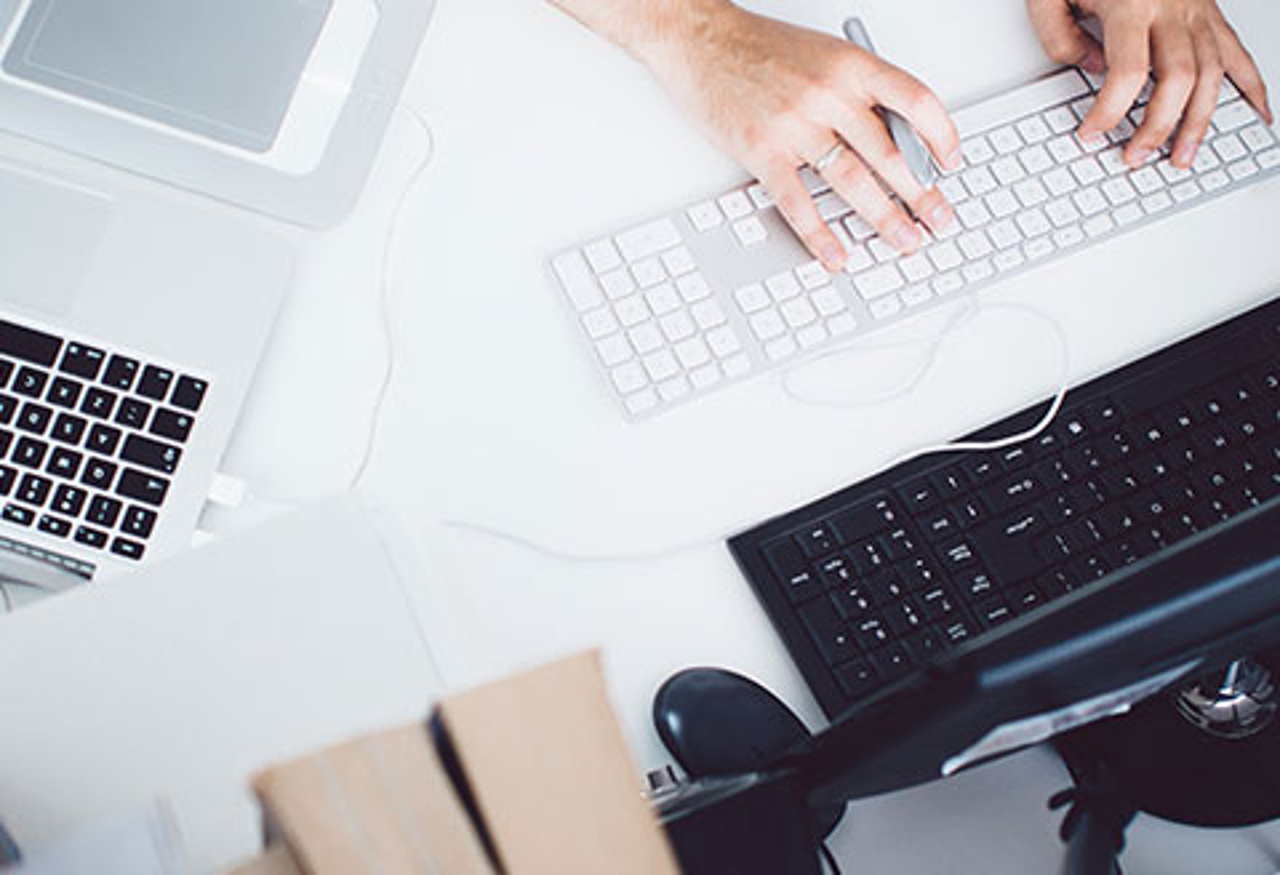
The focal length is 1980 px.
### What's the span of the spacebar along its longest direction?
0.09 m.

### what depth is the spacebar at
1.26 m.

